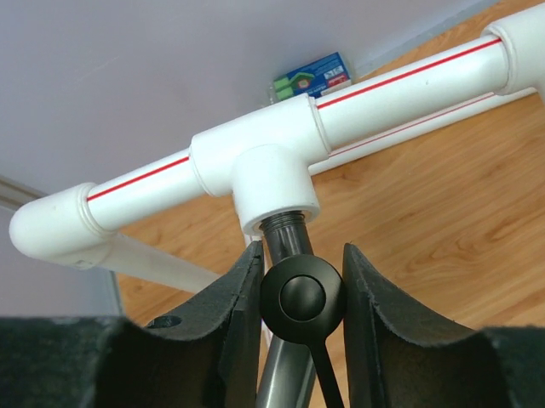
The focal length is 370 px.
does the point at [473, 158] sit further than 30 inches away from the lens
Nope.
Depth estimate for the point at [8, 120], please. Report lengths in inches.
20.3
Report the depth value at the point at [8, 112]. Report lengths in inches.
19.9
